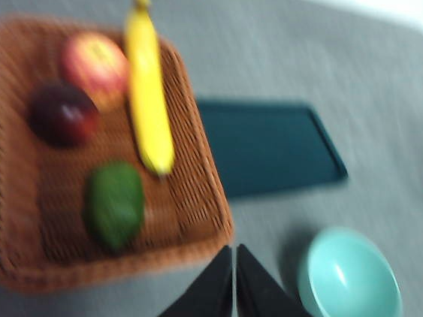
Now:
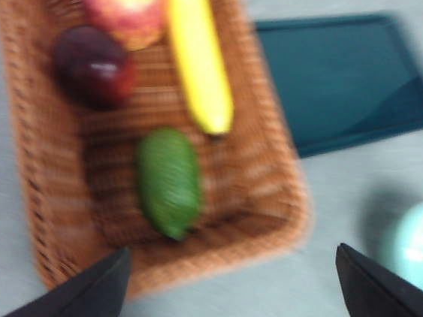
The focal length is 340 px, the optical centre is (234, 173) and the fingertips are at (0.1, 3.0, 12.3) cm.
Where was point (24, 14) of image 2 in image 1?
[9, 68]
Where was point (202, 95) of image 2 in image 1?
[151, 139]
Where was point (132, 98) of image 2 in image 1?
[93, 141]
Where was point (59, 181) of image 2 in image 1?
[17, 195]
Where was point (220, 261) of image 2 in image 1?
[153, 263]
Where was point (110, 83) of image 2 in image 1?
[75, 124]
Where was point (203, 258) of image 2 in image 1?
[139, 259]
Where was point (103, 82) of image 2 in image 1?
[69, 122]
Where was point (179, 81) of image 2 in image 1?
[134, 133]
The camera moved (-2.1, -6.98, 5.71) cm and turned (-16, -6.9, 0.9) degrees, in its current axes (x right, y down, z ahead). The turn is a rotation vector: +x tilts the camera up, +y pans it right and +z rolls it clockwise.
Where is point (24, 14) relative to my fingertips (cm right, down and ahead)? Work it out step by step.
Match in image 1: (9, 68)
Lens distortion: small
Corrected for the turn = (9, 68) rotated by (16, 6.9, -0.9) degrees = (37, -32)
Shift in y = -32 − 14 = -46 px
Pixels from centre = -32 − 173 = -205 px
Depth = (focal length × move down − pixels from centre × move ahead) ÷ shift = (340 × (-6.98) − (-205) × 5.71) ÷ (-46) = (-2373.2 − (-1170.55)) ÷ (-46) = -1202.65 ÷ (-46) = 26.1 cm
Right of the camera = (x − centre x) × depth ÷ focal length = (24 − 234) × 26.1 ÷ 340 = -16.1 cm
Down from the camera = (y − centre y) × depth ÷ focal length = (14 − 173) × 26.1 ÷ 340 = -12.2 cm
From the fingertips = (right, down, depth) − fingertips = (-16.1, -12.2, 26.1) − (0.1, 3.0, 12.3) = (-16.2, -15.2, 13.8) cm
If I closed now, would that point be between the fingertips? no
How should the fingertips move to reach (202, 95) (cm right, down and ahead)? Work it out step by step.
Match in image 1: (151, 139)
Lens distortion: small
Corrected for the turn = (151, 139) rotated by (16, 6.9, -0.9) degrees = (188, 41)
Shift in y = 41 − 95 = -54 px
Pixels from centre = 41 − 173 = -132 px
Depth = (focal length × move down − pixels from centre × move ahead) ÷ shift = (340 × (-6.98) − (-132) × 5.71) ÷ (-54) = (-2373.2 − (-753.72)) ÷ (-54) = -1619.48 ÷ (-54) = 30.0 cm
Right of the camera = (x − centre x) × depth ÷ focal length = (202 − 234) × 30.0 ÷ 340 = -2.8 cm
Down from the camera = (y − centre y) × depth ÷ focal length = (95 − 173) × 30.0 ÷ 340 = -6.9 cm
From the fingertips = (right, down, depth) − fingertips = (-2.8, -6.9, 30.0) − (0.1, 3.0, 12.3) = (-2.9, -9.9, 17.7) cm
If I closed now, would that point be between the fingertips? no
